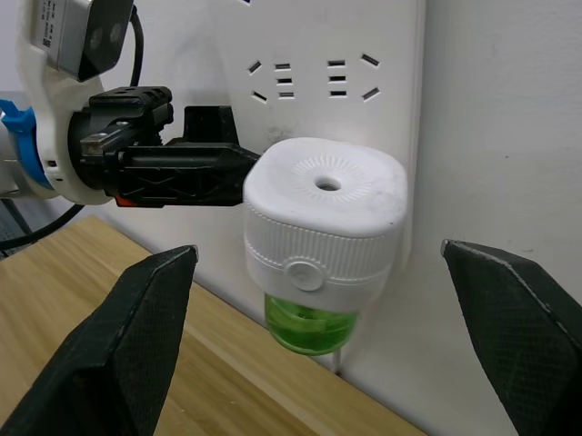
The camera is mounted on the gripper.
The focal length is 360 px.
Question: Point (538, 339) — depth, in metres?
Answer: about 0.065 metres

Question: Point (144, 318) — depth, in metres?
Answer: about 0.069 metres

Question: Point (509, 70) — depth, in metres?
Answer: about 0.148 metres

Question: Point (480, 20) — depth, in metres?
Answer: about 0.145 metres

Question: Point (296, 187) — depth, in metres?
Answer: about 0.127 metres

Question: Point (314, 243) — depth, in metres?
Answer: about 0.110 metres

